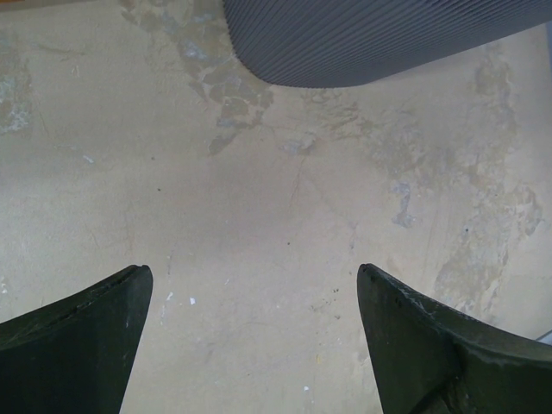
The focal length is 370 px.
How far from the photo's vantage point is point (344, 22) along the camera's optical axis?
0.25m

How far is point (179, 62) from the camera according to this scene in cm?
34.5

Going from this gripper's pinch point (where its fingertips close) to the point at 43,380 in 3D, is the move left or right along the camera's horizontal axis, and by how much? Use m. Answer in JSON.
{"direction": "left", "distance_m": 0.039}

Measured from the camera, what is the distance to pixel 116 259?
0.32 m

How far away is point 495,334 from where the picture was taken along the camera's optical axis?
0.262 feet

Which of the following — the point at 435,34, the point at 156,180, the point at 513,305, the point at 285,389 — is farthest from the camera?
the point at 513,305

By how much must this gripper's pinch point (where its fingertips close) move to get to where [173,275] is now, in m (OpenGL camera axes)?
(-0.086, -0.038, -0.195)

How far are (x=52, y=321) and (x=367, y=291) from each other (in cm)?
9.7

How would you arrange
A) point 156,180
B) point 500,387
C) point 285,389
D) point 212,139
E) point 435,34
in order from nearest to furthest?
point 500,387 < point 435,34 < point 156,180 < point 212,139 < point 285,389

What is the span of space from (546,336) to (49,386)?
72.4 cm

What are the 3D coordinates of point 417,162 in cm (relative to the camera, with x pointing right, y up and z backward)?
(17.7, 5.6, -47.0)

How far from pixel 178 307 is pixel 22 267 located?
0.13m

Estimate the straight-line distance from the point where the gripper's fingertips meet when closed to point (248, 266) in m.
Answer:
0.23

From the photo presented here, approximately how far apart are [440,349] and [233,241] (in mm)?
300

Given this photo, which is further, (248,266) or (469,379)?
(248,266)

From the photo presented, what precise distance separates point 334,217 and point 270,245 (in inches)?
3.26

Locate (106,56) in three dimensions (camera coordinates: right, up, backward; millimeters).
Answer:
(-147, 130, -318)

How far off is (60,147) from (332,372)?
0.36 m

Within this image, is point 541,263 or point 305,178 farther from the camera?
point 541,263

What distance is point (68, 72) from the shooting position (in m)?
0.31

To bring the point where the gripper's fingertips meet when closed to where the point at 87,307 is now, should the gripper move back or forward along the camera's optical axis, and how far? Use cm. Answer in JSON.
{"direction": "back", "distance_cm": 5.3}

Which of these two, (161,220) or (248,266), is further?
(248,266)

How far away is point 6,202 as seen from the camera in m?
0.29

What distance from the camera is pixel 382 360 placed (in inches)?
4.55

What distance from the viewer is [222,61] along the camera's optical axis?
362 mm

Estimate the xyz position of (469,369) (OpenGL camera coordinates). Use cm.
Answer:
(3.5, -2.9, -6.7)

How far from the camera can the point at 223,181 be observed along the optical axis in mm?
363
